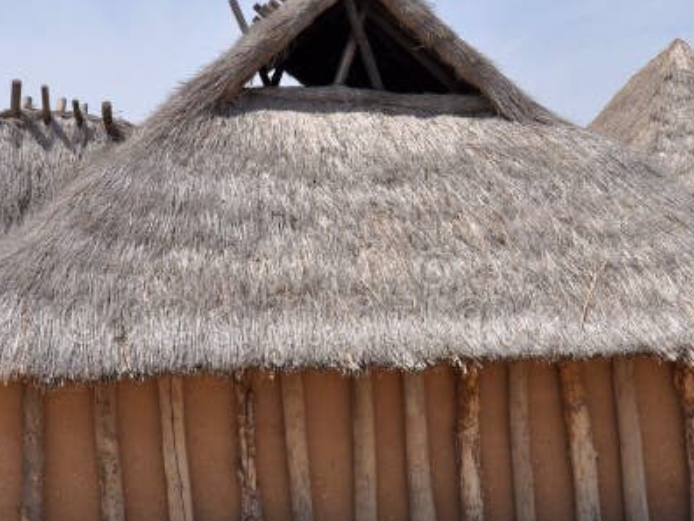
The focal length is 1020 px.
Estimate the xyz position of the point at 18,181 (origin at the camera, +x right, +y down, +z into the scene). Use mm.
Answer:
(-3579, -858, 11064)

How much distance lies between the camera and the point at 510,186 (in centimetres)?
851

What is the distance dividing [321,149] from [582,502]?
11.6 feet

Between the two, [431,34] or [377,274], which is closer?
[377,274]

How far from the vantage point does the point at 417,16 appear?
9.36 metres

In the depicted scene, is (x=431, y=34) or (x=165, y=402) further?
(x=431, y=34)

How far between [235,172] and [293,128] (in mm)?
843

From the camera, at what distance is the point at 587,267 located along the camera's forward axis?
7.84 metres

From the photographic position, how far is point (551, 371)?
7.83 m

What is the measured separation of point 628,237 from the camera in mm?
8160

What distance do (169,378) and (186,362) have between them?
0.49m

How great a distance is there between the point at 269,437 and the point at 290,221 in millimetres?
1664

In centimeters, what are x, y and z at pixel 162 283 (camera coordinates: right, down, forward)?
(-132, 16, 724)

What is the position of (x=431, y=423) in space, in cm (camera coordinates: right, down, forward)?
(64, 122, 763)

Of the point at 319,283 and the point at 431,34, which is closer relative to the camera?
the point at 319,283

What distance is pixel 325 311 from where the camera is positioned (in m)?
7.19

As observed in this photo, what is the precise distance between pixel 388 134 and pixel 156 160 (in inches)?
81.5

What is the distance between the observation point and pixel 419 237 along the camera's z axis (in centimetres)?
793

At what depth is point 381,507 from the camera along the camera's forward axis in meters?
7.56

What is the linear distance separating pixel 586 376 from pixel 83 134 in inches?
259

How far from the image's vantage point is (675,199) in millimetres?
8715
